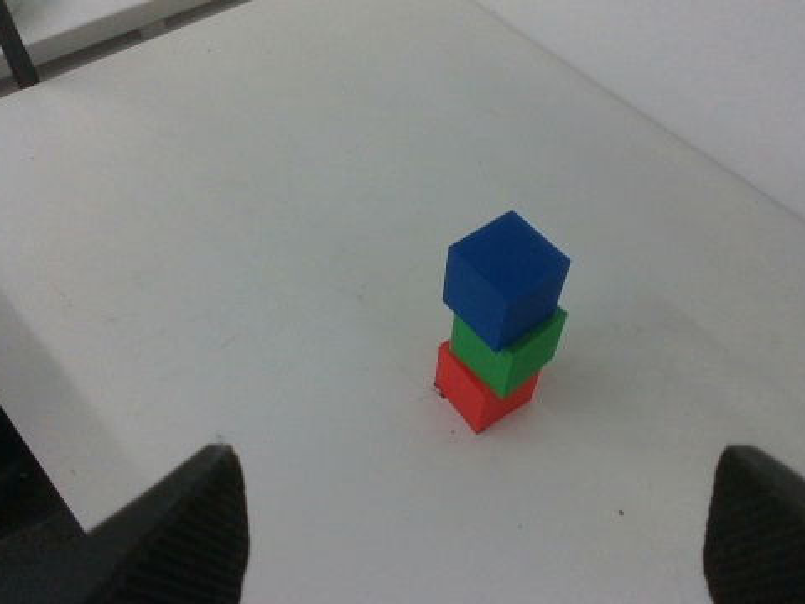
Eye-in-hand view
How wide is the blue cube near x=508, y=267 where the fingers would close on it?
About 0.067 m
